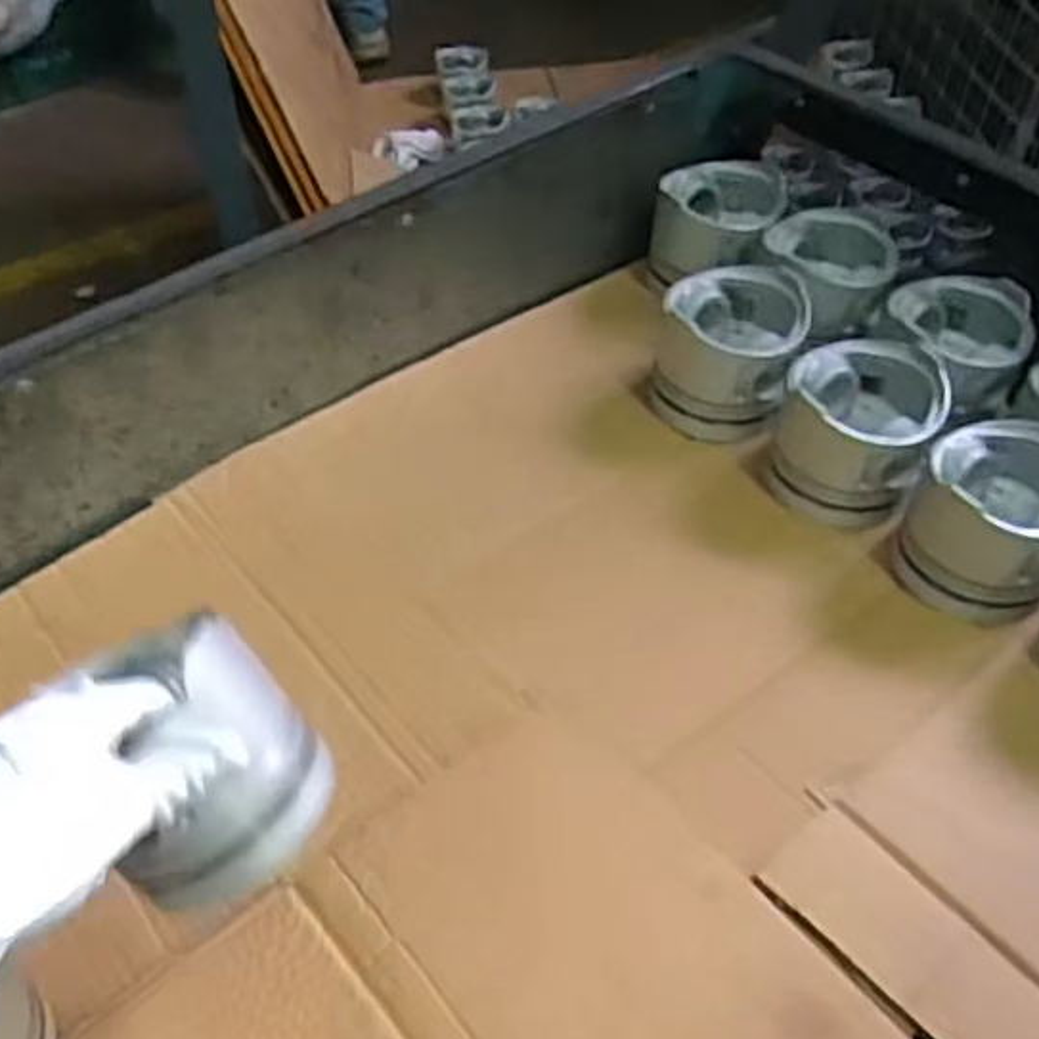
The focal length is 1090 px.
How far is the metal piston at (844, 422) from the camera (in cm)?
77.3
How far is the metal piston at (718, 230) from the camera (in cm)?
91.5
